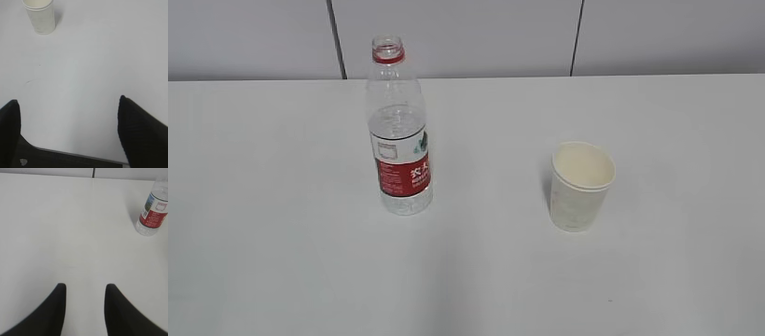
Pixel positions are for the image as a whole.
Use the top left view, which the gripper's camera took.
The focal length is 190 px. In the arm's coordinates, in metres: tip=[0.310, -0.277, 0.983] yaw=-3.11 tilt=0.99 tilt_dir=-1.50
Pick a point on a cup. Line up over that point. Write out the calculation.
Cup: pixel (39, 10)
Going straight down, the gripper lands at: (75, 158)
Offset right in the picture ≈ -0.065 m
Offset up in the picture ≈ 0.272 m
Picture right, in the arm's axes = (cos(yaw), sin(yaw)) = (cos(-3.11), sin(-3.11)) = (-1.000, -0.032)
Picture up, in the arm's axes = (-sin(yaw), cos(yaw)) = (0.032, -1.000)
Move = offset right * picture right + offset up * picture up = -0.065 * (-1.000, -0.032) + 0.272 * (0.032, -1.000) = (0.074, -0.270) m
New position = tip + move = (0.310, -0.277) + (0.074, -0.270) = (0.384, -0.547) m
Length of the move = sqrt(0.074^2 + (-0.270)^2) = 0.280 m
Lined up already (within 0.02 m)? 0.280 >= 0.02, so no
